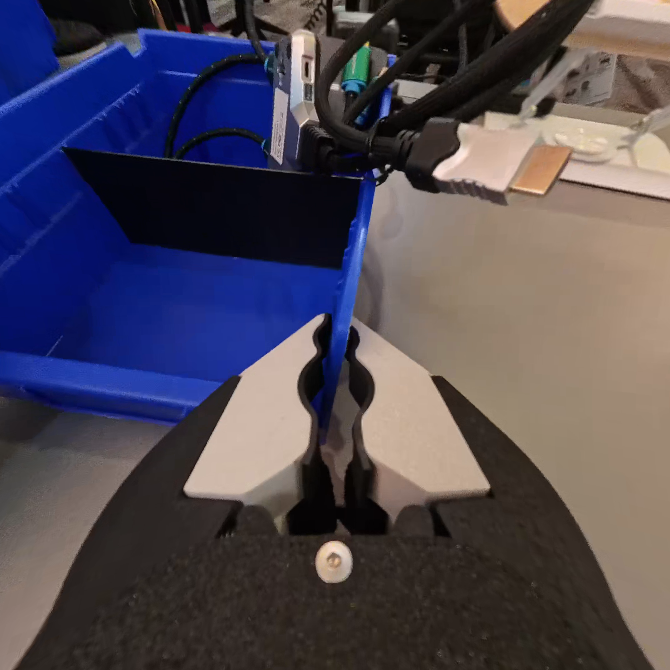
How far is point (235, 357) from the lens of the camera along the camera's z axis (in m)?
0.207

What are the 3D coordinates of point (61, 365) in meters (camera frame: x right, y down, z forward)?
(-0.121, 0.014, 0.138)

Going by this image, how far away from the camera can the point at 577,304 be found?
0.820 feet

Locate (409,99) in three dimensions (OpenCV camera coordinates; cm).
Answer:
(10.8, -34.1, 46.7)

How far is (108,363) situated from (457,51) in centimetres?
178.4

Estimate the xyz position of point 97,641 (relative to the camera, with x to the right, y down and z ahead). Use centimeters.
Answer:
(-3.2, 4.2, 4.0)

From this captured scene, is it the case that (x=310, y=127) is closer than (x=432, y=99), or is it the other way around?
(x=432, y=99)

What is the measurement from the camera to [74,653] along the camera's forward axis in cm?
3.9

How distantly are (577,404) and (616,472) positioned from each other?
4.3cm

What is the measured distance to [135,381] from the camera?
0.135 m

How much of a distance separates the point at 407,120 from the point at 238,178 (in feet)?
0.373

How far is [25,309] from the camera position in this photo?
19.1cm

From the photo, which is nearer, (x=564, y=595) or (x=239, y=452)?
(x=564, y=595)

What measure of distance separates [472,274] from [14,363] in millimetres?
296

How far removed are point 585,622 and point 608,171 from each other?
48.2 cm

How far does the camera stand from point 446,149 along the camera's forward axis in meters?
0.110

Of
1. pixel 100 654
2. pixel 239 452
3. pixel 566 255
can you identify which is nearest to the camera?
pixel 100 654

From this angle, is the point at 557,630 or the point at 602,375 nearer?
the point at 557,630

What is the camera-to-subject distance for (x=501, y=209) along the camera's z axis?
32.2 cm

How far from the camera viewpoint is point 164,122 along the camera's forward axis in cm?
28.5

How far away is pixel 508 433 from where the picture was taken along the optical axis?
187 millimetres

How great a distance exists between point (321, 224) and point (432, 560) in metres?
0.206

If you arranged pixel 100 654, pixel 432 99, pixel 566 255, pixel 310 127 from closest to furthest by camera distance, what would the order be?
pixel 100 654 < pixel 432 99 < pixel 310 127 < pixel 566 255
